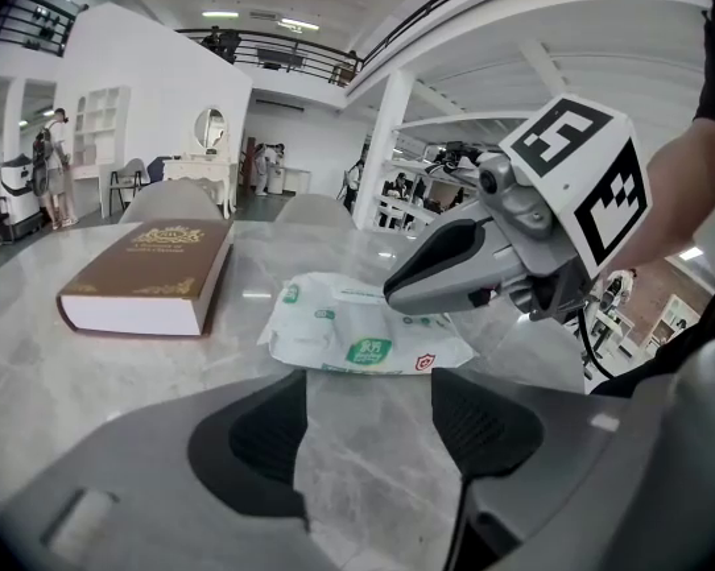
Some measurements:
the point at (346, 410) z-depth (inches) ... 5.6
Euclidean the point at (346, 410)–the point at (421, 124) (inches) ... 88.1
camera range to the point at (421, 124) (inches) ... 59.8
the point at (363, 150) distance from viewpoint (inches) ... 198.1
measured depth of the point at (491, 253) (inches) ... 4.3
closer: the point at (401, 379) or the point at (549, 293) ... point at (549, 293)
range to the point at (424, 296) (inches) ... 5.3
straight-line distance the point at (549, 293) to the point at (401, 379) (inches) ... 5.7
